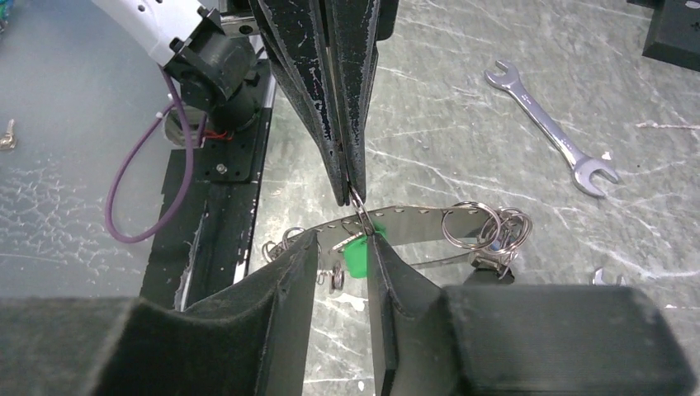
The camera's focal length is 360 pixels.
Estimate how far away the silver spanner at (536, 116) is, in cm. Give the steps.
True size ≈ 18.1 cm
Edges: (495, 74), (591, 173)
Size in the image = √((591 − 495)² + (173 − 74)²) = 138 px
Distance from the camera = focal length × true size ÷ size in the image = 360 × 18.1 ÷ 138 = 47.2 cm
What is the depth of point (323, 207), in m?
0.439
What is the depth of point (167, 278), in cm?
41.0
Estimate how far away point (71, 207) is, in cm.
45.7
